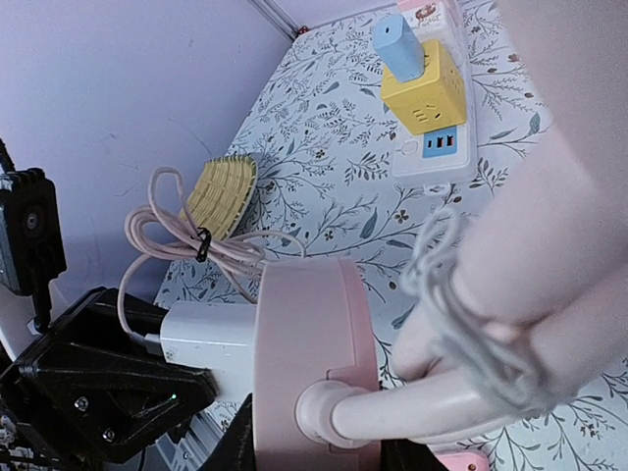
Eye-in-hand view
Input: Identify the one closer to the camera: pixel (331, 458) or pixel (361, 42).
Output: pixel (331, 458)
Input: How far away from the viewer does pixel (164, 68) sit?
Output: 554 mm
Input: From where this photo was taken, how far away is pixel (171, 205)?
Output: 627 mm
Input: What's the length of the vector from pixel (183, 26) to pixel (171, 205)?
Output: 371 mm
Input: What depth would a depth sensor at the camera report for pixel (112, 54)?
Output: 476 mm
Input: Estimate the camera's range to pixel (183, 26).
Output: 554 mm
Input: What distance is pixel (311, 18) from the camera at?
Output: 653 mm
